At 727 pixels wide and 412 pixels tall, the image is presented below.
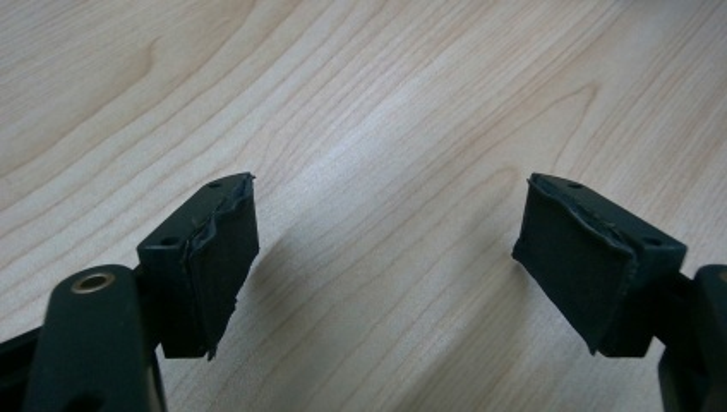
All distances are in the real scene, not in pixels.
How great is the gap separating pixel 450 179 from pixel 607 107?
0.209ft

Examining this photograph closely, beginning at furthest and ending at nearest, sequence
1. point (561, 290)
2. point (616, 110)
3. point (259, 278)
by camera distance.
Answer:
point (616, 110) → point (259, 278) → point (561, 290)

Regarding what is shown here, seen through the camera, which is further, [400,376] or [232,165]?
[232,165]

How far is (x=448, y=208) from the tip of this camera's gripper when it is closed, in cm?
1.6

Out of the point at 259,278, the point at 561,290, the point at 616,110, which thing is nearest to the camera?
the point at 561,290

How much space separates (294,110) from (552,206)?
87 millimetres

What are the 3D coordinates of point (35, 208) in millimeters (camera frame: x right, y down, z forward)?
(-101, 1, 114)

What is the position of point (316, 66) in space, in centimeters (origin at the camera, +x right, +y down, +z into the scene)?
(-1.7, -5.1, 13.6)

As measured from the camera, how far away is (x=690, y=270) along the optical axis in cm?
10.2

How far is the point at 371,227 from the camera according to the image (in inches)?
4.34

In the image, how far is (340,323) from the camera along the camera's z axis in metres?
0.099

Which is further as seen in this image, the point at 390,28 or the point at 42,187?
the point at 390,28

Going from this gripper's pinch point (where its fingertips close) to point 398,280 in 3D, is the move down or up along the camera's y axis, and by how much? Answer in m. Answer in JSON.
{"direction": "down", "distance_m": 0.019}

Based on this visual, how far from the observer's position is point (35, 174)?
11.8 centimetres

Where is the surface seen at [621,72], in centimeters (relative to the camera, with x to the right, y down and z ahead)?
(9.3, -4.8, 13.4)

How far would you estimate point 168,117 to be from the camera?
12.7 centimetres

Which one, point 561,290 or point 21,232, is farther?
point 21,232

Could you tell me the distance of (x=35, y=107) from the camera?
130 millimetres

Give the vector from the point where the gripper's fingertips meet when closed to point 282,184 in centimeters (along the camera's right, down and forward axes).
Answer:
(-3.5, -0.9, 0.5)

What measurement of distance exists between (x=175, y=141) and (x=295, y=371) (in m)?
0.083

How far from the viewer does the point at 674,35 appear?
14.1 centimetres

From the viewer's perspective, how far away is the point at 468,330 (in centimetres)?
9.9

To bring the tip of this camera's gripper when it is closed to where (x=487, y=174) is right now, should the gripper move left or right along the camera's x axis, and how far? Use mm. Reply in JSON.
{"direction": "right", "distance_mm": 29}

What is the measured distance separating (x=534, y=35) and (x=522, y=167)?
61mm

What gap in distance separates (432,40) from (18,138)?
0.489 ft

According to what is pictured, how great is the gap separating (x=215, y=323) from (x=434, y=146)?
0.083 metres

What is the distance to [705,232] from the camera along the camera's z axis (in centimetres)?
10.7
